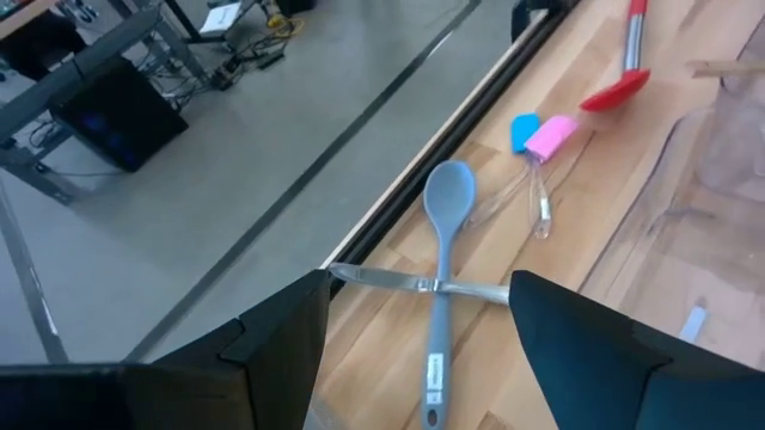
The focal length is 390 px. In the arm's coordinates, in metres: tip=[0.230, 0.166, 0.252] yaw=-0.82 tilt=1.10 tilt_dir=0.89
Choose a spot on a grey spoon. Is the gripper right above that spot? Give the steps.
Grey spoon: at (442, 225)
Where the gripper would land: below the image
Gap right in the image ≈ -0.011 m
Gap up in the image ≈ 0.203 m
Image right, in the arm's axes = (cos(yaw), sin(yaw)) = (cos(-0.82), sin(-0.82)) = (0.682, -0.731)
Image up, in the arm's axes = (-sin(yaw), cos(yaw)) = (0.731, 0.682)
Move = gap right * image right + gap up * image up = -0.011 * (0.682, -0.731) + 0.203 * (0.731, 0.682) = (0.141, 0.146) m
Goal = tip + move = (0.230, 0.166) + (0.141, 0.146) = (0.371, 0.312) m
Length of the move = sqrt(0.141^2 + 0.146^2) = 0.203 m
Lined up (within 0.02 m)? 0.203 >= 0.02, so no
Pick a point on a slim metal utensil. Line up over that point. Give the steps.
Slim metal utensil: at (412, 283)
Where the gripper would land: below the image
Gap right in the image ≈ -0.045 m
Gap up in the image ≈ 0.136 m
Image right, in the arm's axes = (cos(yaw), sin(yaw)) = (cos(-0.82), sin(-0.82)) = (0.682, -0.731)
Image up, in the arm's axes = (-sin(yaw), cos(yaw)) = (0.731, 0.682)
Move = gap right * image right + gap up * image up = -0.045 * (0.682, -0.731) + 0.136 * (0.731, 0.682) = (0.069, 0.126) m
Goal = tip + move = (0.230, 0.166) + (0.069, 0.126) = (0.299, 0.292) m
Length of the move = sqrt(0.069^2 + 0.126^2) = 0.144 m
Lined up already (within 0.02 m)? 0.144 >= 0.02, so no
